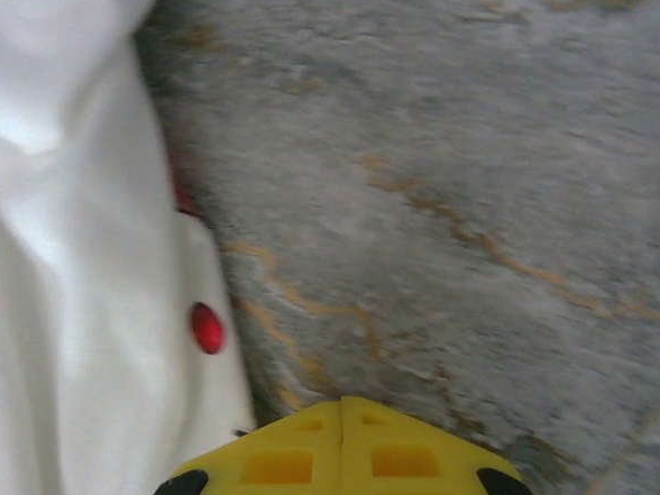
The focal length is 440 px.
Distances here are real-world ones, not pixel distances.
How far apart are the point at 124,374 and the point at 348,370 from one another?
4.6 cm

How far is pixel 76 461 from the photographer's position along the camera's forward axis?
0.10 metres

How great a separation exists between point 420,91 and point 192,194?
53mm

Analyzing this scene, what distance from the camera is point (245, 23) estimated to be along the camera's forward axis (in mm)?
92

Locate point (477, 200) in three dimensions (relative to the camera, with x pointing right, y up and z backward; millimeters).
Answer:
(29, 9, -85)

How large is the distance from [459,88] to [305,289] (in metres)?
0.05

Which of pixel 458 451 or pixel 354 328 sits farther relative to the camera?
pixel 354 328

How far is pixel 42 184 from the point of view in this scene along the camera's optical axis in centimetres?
7.9

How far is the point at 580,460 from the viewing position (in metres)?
0.08

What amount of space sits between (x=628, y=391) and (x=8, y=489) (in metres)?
0.14

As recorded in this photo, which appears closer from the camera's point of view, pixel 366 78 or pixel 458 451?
pixel 458 451

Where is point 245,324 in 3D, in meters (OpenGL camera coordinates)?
(-0.019, -0.017, -0.097)

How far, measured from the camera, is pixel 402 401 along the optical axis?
0.298 feet

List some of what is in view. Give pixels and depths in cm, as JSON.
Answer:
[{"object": "white cloth", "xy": [66, 323], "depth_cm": 8.5}]

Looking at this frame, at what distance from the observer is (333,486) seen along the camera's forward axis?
5.9cm

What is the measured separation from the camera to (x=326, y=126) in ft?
0.30

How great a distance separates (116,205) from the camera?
82mm
